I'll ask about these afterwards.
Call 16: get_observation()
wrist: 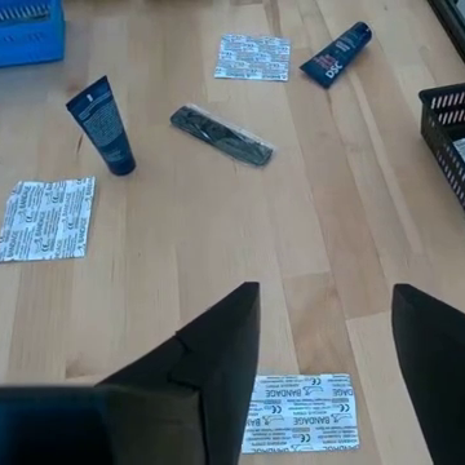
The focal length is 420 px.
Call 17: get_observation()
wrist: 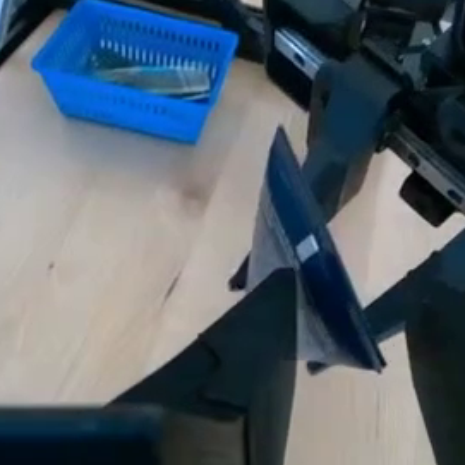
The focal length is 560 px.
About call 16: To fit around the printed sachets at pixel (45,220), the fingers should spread 0.09 m.
